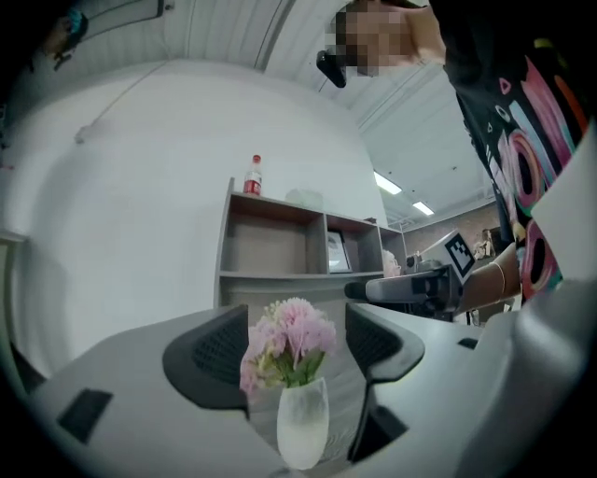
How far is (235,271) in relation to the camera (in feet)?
1.54

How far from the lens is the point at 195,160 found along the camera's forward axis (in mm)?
503

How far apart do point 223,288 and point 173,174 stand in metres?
0.53

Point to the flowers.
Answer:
(289, 341)

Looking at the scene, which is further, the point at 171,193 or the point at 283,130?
the point at 283,130

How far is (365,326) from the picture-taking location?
83mm

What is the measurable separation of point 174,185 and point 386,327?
28.70 inches

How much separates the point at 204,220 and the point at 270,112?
3.010ft

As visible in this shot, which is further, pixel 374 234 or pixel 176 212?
pixel 374 234

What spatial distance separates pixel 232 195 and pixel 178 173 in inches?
13.33

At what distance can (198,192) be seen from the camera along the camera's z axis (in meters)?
0.48

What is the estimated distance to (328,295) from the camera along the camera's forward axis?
0.62 m

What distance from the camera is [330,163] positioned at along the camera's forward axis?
0.90m

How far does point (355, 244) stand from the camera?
79.9 cm

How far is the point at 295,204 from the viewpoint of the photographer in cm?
50.9

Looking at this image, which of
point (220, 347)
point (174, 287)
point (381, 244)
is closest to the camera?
point (220, 347)

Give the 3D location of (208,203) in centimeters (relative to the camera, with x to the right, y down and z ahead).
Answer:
(-35.0, -13.4, 48.6)

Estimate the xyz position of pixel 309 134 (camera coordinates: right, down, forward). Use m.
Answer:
(0.079, -0.761, 0.898)
